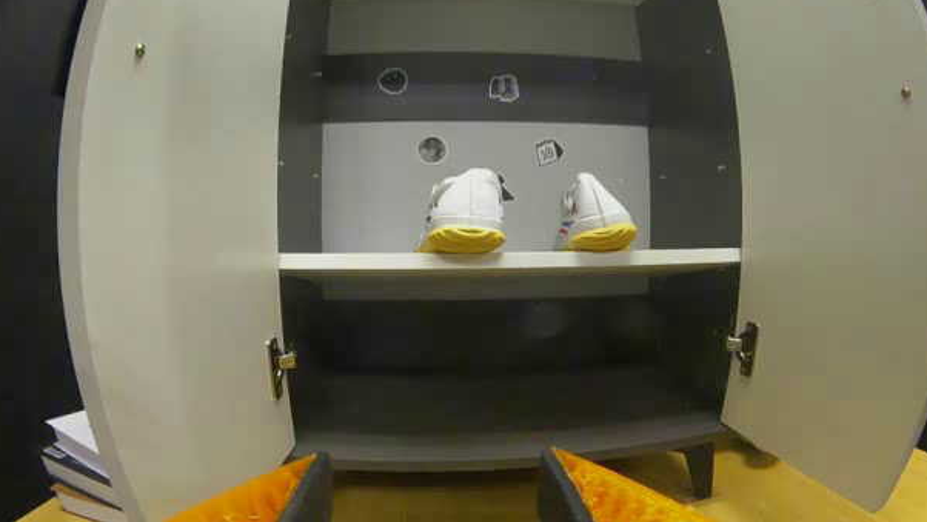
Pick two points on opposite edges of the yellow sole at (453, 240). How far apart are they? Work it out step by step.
Real size ≈ 7.4 cm
Edge pixels: (422, 240), (504, 240)
Size in the image = 504 - 422 = 82 px
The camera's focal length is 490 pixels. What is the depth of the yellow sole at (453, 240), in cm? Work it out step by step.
Depth = focal length · real size / size in the image = 490 · 7.4 / 82 = 44.2 cm
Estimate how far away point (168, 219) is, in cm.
28.7
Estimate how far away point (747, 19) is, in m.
0.40
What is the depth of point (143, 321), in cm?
25.0
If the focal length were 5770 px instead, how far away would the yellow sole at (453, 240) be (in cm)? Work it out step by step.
Depth = focal length · real size / size in the image = 5770 · 7.4 / 82 = 520.7 cm
